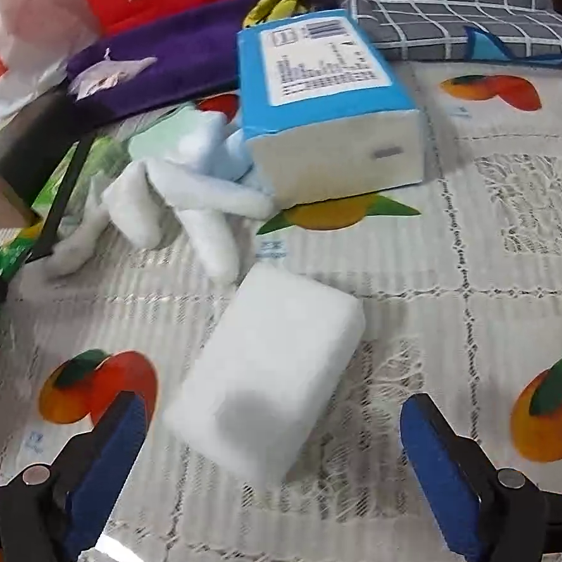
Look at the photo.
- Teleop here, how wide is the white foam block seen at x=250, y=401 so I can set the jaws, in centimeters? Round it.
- 5cm
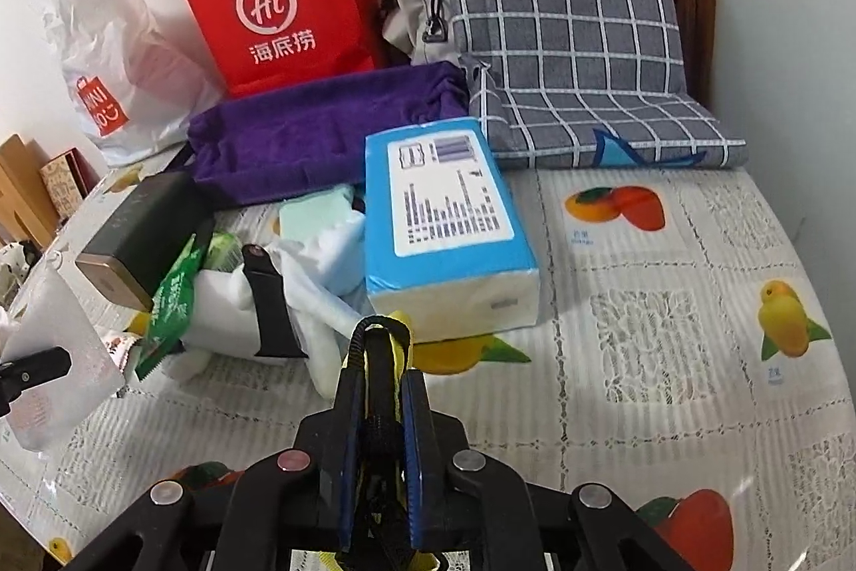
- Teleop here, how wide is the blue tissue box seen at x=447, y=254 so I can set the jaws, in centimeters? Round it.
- 9cm
